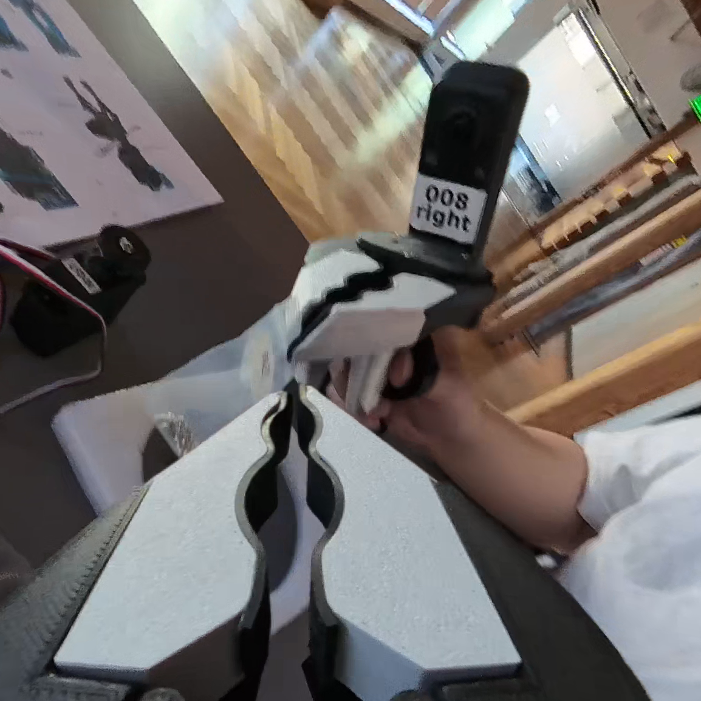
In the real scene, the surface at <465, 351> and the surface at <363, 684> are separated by 4123 millimetres, point to point.
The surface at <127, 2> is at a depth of 410 millimetres.
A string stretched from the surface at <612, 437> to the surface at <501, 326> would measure 4214 millimetres.
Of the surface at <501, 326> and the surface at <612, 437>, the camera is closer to the surface at <612, 437>.
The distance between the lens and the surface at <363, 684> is 64 millimetres.
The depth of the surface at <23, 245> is 211 millimetres.
